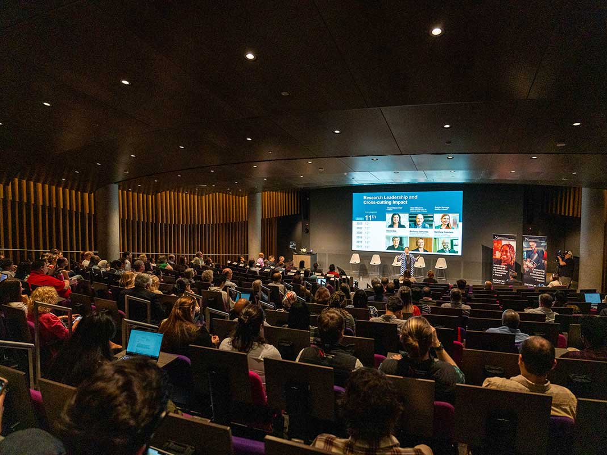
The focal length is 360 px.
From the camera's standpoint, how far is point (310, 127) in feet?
21.0

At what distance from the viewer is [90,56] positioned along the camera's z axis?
3932 millimetres

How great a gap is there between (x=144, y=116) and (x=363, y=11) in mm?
4142

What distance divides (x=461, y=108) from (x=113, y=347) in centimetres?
538

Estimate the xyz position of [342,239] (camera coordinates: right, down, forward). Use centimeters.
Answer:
(203, 61, 1840)

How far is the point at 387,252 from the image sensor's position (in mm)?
17256

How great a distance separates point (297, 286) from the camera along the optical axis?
26.8 feet

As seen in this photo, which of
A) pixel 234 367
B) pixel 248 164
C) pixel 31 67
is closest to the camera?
pixel 234 367

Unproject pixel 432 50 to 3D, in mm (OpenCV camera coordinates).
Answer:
(1329, -1832, 3671)

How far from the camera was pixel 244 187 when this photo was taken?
1533 cm

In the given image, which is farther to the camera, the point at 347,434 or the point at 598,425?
the point at 347,434

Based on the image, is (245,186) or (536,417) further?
(245,186)

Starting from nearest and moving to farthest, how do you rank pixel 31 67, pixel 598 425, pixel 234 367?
pixel 598 425 < pixel 234 367 < pixel 31 67

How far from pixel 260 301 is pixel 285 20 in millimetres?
4557

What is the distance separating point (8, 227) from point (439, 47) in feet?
45.7

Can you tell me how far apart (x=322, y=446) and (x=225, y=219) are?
61.0 feet

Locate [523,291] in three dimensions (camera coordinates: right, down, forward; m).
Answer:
(6.68, 1.95, 10.80)

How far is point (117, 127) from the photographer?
20.8 ft

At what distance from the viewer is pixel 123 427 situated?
1004mm

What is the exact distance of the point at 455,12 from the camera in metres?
3.05

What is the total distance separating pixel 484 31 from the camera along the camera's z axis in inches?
130

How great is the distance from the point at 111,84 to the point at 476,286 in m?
12.0

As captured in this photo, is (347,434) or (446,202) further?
(446,202)
